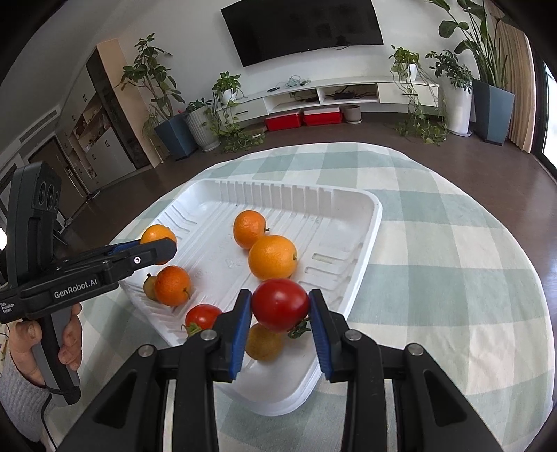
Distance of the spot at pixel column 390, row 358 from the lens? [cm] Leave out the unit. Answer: 6.7
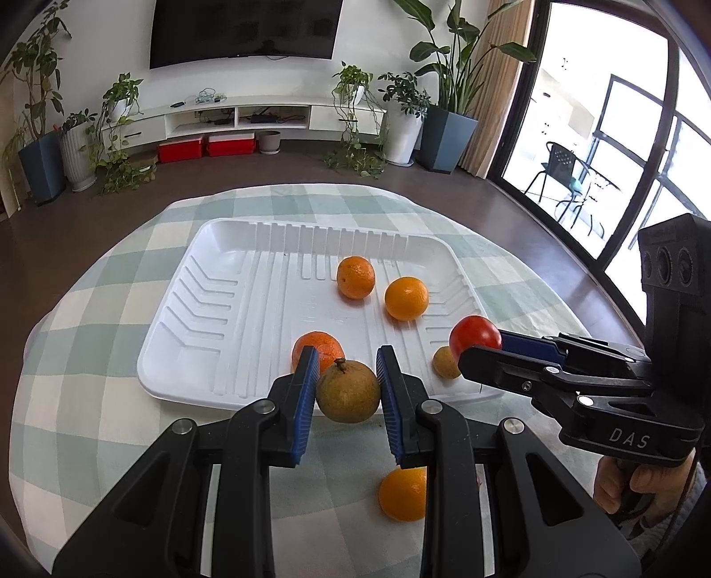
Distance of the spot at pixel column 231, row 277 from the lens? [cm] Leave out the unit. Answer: 25.0
